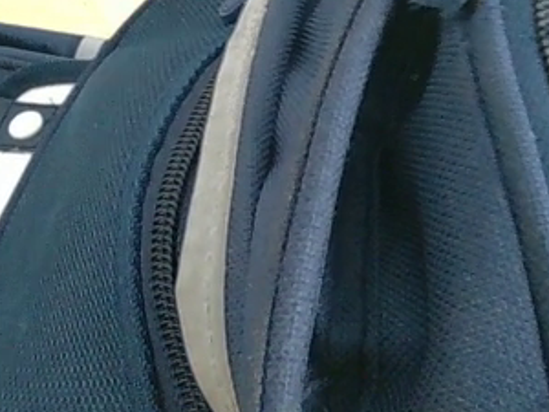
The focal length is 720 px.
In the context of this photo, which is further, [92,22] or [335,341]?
[92,22]

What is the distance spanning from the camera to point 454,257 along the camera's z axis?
0.301 ft

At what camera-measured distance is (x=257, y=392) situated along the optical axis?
3.00 inches

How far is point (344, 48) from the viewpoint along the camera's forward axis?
0.296 feet

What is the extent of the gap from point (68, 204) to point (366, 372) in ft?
0.234

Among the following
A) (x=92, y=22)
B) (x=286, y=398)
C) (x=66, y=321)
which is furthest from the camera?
(x=92, y=22)

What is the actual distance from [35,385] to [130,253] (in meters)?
0.029

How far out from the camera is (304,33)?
0.346 feet

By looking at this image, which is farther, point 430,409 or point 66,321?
point 66,321

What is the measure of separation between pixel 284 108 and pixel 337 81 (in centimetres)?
1.4

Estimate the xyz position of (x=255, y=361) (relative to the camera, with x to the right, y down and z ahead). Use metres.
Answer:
(-0.002, 0.017, 0.078)

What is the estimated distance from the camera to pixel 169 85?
140 millimetres

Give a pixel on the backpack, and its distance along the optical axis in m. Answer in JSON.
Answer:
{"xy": [30, 389], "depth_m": 0.124}

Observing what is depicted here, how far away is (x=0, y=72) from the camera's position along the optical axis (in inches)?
11.92

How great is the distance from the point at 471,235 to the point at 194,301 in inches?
1.62

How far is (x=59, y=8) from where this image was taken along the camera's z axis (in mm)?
488

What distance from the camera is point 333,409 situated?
0.098 meters

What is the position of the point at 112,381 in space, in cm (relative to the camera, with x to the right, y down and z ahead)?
(-2.6, 2.9, 11.6)
